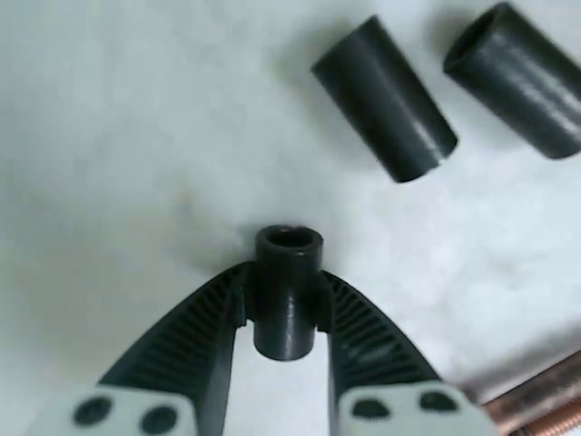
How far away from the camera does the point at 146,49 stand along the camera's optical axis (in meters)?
0.09

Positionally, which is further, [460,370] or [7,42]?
[460,370]

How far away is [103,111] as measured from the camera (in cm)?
9.9

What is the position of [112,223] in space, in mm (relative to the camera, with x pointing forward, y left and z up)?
(110, 50, -1)

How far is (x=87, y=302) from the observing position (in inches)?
4.73

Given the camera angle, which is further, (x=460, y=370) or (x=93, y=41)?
(x=460, y=370)

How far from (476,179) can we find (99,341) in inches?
4.62

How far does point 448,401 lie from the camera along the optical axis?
3.04 inches

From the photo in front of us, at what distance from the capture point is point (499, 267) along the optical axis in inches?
4.35

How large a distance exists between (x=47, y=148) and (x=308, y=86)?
0.220 ft

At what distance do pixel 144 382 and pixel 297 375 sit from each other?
0.180ft

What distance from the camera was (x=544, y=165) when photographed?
10.0cm

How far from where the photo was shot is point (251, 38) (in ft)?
0.30

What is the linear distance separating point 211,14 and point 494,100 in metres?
0.06

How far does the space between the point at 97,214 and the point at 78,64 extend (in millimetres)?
38

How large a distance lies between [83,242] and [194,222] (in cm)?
3.2

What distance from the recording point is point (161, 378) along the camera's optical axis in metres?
0.09

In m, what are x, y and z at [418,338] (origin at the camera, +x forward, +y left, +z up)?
(0.120, -0.035, -0.035)

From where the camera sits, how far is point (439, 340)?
0.12m

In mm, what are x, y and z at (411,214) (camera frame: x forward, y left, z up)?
(106, -29, 1)

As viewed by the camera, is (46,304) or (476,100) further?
(46,304)
